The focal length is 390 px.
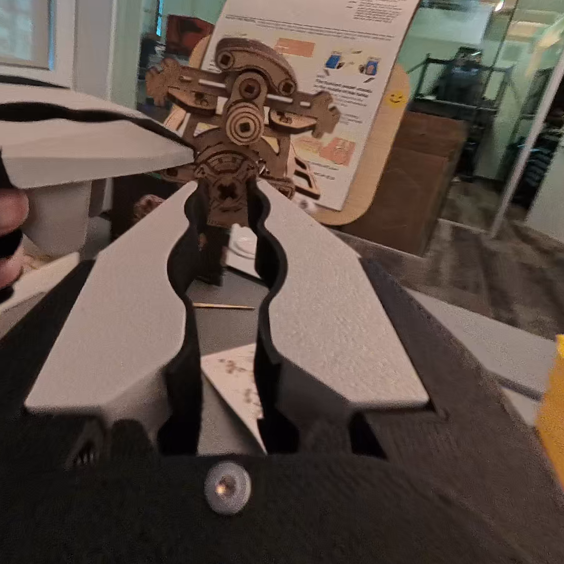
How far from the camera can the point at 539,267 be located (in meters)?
3.356

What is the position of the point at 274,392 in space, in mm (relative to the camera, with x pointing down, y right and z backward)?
(19, -2, -79)

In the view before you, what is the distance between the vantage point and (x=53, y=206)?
141 mm

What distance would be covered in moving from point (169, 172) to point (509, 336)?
2.065 ft

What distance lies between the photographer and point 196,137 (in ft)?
0.461

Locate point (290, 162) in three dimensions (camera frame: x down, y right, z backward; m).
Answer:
(-0.050, 0.002, -0.154)

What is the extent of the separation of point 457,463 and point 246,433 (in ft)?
1.073

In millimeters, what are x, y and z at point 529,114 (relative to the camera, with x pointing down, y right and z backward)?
(-1828, 2567, -4270)

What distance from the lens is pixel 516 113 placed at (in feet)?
15.325

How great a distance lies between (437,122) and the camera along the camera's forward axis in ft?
8.295

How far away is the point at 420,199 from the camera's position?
2.761 m

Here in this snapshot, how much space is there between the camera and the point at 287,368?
7.4cm

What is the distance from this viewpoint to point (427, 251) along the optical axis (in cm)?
303.4

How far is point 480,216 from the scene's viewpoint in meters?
4.454
